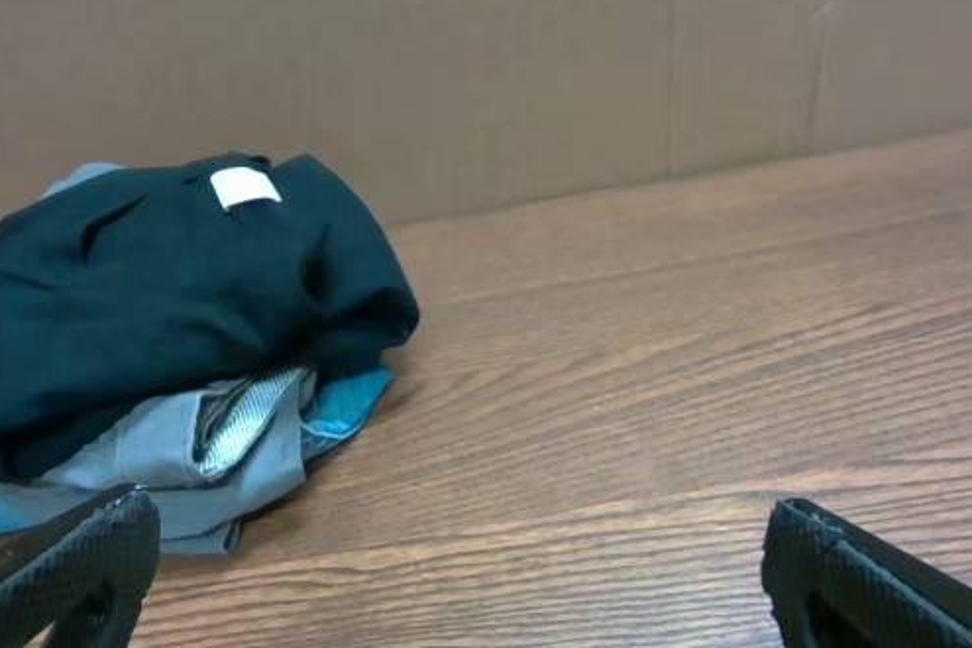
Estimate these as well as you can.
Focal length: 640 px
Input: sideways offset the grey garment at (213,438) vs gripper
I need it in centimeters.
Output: 11.4 cm left
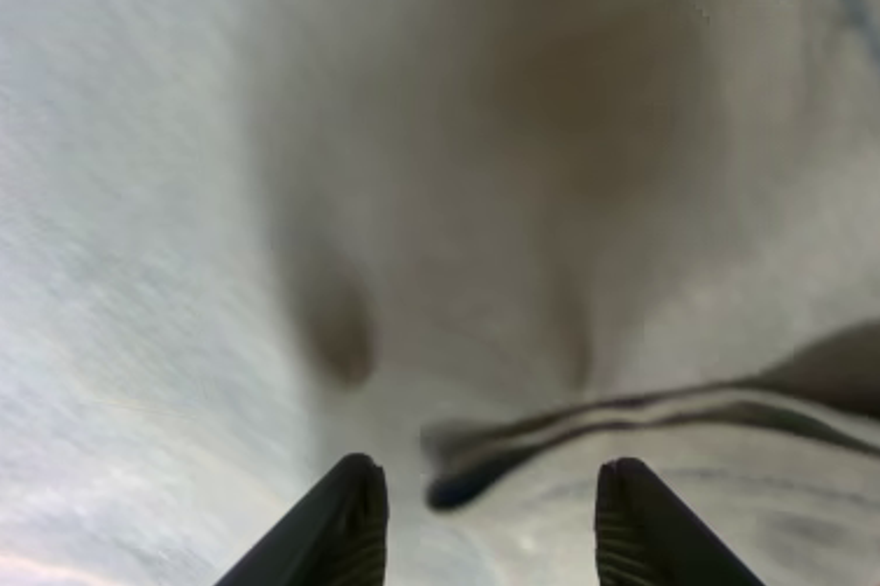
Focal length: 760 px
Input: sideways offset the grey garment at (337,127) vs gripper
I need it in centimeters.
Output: 1.8 cm left
